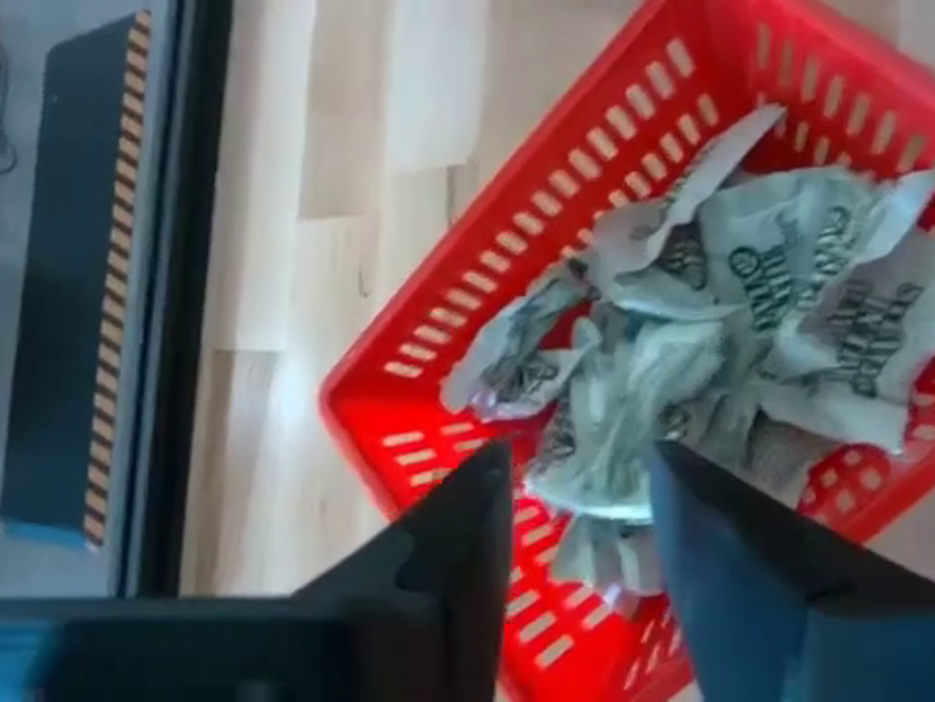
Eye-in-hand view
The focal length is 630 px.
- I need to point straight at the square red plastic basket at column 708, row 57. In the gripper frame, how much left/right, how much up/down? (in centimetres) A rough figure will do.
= 4 to the right; 7 up
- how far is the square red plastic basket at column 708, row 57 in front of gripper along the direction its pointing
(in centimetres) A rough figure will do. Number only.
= 8
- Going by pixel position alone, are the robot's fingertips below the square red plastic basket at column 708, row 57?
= yes
